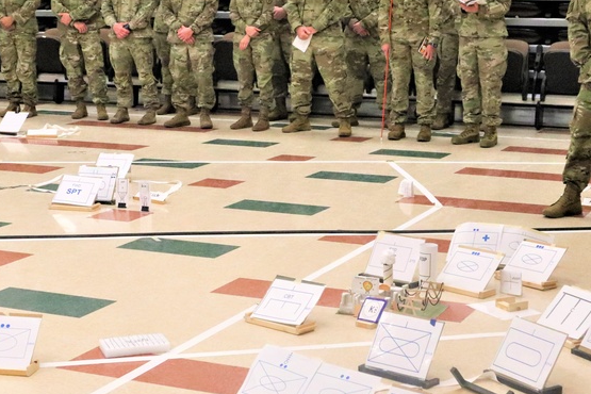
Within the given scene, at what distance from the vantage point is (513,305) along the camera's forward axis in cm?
458

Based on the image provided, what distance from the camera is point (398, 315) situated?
3.71 meters

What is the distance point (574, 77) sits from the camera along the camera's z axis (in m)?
10.8

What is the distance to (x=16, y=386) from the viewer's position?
3690 mm

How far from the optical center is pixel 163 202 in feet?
22.5

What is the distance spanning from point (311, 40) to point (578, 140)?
4.18 meters

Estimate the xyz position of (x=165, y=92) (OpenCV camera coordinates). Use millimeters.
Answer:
(-1388, -1121, 11377)

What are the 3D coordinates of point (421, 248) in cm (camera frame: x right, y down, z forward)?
(58, 24, 483)

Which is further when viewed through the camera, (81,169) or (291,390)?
(81,169)

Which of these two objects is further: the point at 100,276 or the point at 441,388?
the point at 100,276

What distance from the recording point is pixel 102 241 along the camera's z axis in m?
5.85

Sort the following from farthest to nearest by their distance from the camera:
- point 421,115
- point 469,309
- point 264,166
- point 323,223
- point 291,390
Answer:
point 421,115 > point 264,166 > point 323,223 > point 469,309 > point 291,390

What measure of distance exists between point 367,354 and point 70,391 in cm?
110

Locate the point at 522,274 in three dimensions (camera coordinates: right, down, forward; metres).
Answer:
(1.07, 0.36, 4.95)

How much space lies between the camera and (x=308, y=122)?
34.5ft

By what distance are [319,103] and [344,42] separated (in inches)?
71.5

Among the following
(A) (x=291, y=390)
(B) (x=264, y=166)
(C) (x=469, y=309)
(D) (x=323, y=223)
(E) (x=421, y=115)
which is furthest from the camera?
(E) (x=421, y=115)

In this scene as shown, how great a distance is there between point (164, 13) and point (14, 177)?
3.44 metres

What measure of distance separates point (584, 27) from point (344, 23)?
4.64m

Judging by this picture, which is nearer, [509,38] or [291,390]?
[291,390]

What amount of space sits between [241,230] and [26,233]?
1215 millimetres

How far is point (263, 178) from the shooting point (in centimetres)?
780

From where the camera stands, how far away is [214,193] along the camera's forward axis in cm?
721
